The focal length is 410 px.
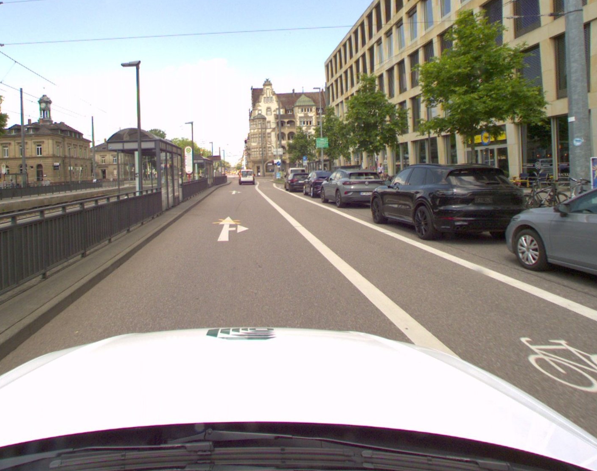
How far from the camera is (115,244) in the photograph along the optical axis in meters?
7.81

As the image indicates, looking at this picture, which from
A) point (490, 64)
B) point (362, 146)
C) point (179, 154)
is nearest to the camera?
point (490, 64)

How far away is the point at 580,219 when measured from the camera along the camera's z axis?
5985 mm

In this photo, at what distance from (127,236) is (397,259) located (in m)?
5.64

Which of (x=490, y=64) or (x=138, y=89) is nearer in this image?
(x=138, y=89)

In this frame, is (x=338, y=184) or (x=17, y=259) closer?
(x=17, y=259)

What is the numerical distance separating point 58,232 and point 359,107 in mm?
23928

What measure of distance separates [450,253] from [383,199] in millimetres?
4034

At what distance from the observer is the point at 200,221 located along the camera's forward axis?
41.7 feet

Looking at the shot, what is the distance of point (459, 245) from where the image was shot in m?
8.83

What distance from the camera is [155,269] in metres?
6.46

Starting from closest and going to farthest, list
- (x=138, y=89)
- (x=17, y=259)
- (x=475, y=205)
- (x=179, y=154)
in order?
(x=17, y=259) → (x=475, y=205) → (x=138, y=89) → (x=179, y=154)

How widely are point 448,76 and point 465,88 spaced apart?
93 cm

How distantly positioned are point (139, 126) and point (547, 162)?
20492 mm

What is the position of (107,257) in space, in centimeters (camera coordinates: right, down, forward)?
(-325, 39, 669)

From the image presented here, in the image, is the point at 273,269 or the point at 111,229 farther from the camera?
the point at 111,229

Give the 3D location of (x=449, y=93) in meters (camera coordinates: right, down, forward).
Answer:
(5.38, -5.17, 15.45)

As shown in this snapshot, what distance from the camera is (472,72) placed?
15.1 m

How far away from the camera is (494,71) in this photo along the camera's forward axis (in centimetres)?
1538

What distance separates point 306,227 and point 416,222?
2.78 metres

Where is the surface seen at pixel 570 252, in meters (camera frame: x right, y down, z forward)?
(3.52, 0.17, 6.20)

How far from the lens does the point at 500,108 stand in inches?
577

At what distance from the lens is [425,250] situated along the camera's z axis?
823cm
